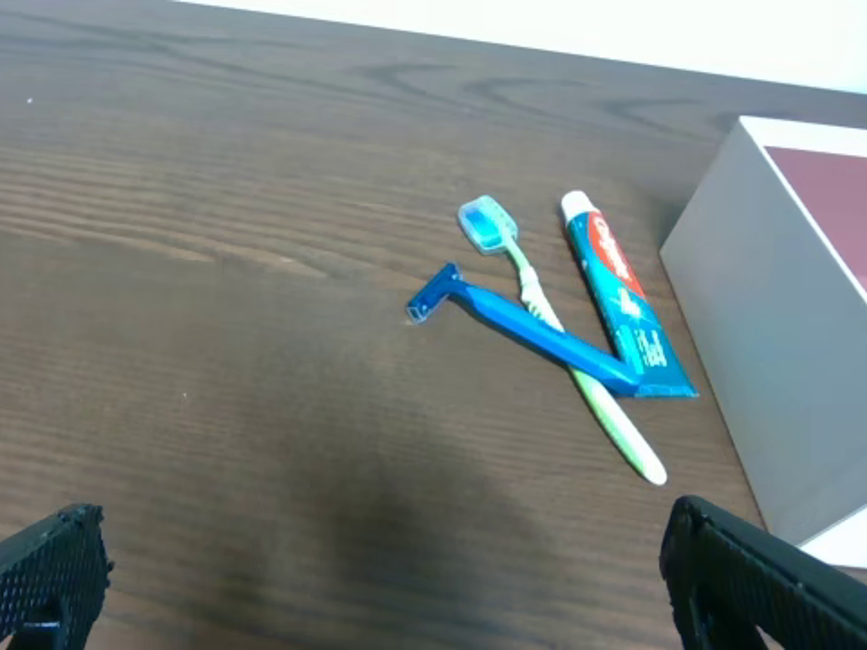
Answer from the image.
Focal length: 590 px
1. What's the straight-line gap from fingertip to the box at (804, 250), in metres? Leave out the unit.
0.234
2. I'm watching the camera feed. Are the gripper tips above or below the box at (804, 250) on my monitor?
below
